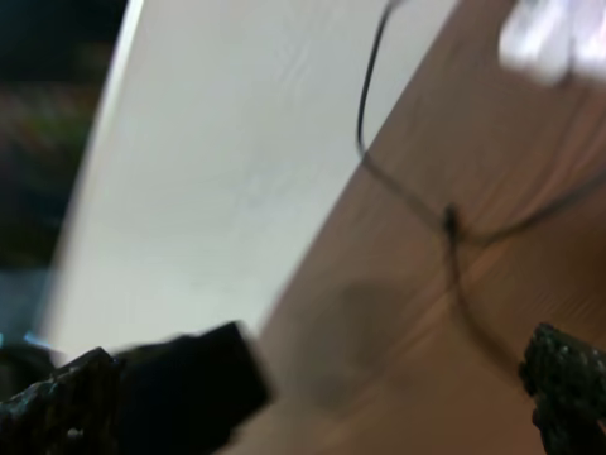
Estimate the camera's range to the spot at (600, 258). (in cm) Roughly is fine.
Roughly 22 centimetres
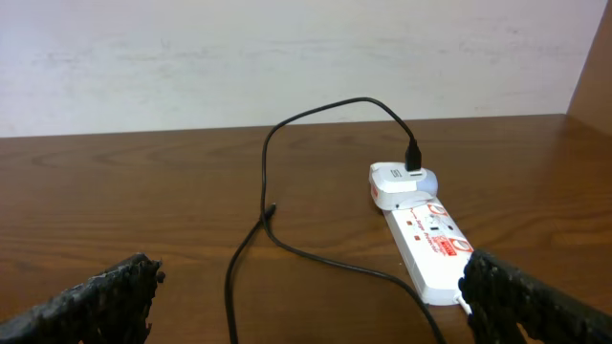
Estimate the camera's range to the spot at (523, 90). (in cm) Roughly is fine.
Roughly 61 centimetres
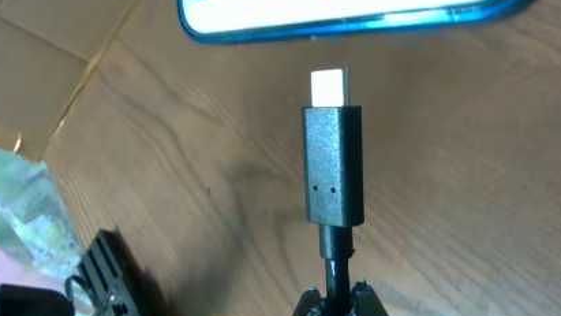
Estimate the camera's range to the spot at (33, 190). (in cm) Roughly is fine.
Roughly 95 centimetres
